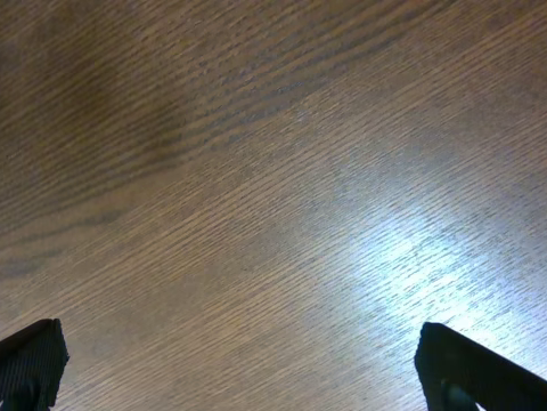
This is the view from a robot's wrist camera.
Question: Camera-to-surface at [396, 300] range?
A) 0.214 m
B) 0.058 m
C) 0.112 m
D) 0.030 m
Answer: A

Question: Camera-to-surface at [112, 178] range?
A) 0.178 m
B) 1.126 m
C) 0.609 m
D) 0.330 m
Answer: A

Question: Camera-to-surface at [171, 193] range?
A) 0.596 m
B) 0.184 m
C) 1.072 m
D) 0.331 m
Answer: B

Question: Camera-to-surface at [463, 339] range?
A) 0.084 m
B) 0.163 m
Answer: A

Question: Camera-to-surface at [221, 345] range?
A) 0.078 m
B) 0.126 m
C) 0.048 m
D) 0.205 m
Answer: D

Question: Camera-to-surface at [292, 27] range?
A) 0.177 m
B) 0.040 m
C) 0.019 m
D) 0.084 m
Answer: A

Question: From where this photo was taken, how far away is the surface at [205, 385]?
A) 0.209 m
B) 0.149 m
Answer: A

